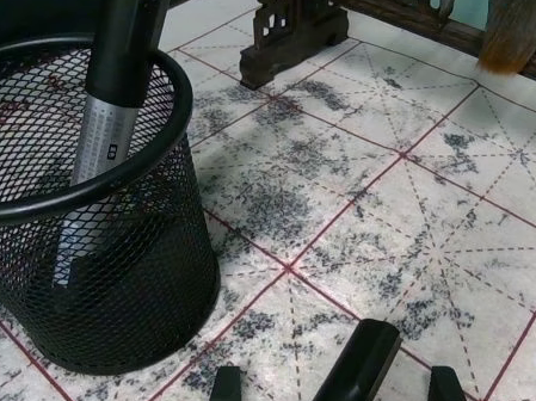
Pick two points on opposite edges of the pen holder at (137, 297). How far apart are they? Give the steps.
True span ≈ 12.5 cm
Edges: (45, 40), (95, 373)
Span in pixels = √((95 - 45)² + (373 - 40)²) = 337 px
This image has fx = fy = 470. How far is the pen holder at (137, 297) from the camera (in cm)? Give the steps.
Depth = focal length · true span / span in pixels = 470 · 12.5 / 337 = 17.4 cm
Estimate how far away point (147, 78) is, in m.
0.15
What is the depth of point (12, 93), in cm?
17.5
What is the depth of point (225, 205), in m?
0.24
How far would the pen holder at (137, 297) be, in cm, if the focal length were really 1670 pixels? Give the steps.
Depth = focal length · true span / span in pixels = 1670 · 12.5 / 337 = 61.9 cm
